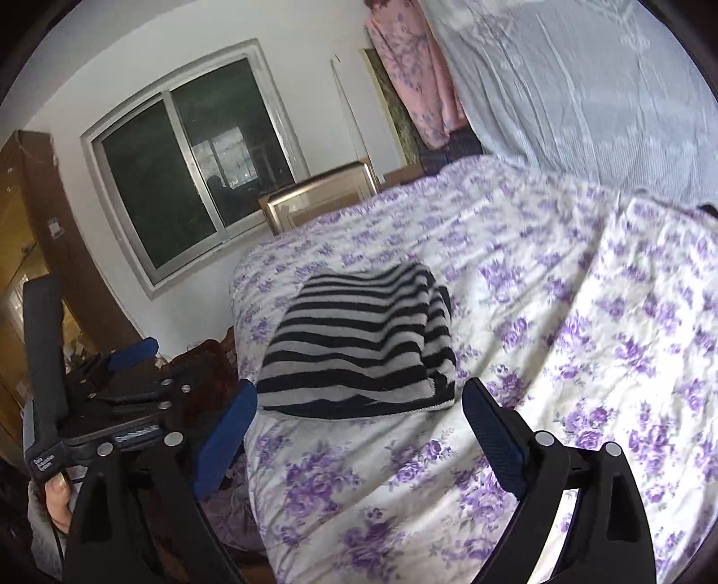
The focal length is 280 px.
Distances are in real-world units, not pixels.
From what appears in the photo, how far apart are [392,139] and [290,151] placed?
0.615 m

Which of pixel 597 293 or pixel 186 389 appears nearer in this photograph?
pixel 186 389

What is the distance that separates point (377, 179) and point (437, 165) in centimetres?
37.1

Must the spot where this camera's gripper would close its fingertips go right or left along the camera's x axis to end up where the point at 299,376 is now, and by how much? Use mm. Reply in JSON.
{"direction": "left", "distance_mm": 58}

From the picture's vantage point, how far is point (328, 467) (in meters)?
0.205

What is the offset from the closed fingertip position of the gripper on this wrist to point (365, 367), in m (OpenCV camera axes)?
(0.002, 0.018, 0.108)

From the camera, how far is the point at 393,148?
1481 mm

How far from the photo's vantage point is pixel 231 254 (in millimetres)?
1462

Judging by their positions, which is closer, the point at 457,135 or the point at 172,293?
the point at 457,135

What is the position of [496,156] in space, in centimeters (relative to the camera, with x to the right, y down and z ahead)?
(51.2, -56.4, 84.2)

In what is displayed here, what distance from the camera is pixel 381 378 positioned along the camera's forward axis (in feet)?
0.709

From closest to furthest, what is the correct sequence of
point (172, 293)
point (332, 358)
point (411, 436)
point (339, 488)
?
point (339, 488) → point (411, 436) → point (332, 358) → point (172, 293)

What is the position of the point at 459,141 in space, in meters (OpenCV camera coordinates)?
(0.490, -0.824, 1.145)

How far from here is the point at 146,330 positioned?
1385 millimetres

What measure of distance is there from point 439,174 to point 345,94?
876 mm

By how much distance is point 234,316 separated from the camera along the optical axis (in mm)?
632

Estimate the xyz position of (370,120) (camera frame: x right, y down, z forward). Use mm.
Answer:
(51, -1083, 1350)

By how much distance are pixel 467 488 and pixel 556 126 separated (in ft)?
3.005

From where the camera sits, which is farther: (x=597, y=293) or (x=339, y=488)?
(x=597, y=293)

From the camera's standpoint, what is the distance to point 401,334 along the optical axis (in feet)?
0.803

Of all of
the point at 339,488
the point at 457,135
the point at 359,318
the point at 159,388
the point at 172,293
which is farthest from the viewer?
the point at 172,293

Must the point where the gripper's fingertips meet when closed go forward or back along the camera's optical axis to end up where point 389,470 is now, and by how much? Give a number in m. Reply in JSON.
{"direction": "forward", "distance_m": 0.061}

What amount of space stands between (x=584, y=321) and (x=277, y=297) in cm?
49.4

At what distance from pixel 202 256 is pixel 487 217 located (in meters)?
1.539

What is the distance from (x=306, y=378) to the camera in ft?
0.776

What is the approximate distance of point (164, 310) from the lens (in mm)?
1394

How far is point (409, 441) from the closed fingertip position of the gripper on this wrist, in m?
0.118
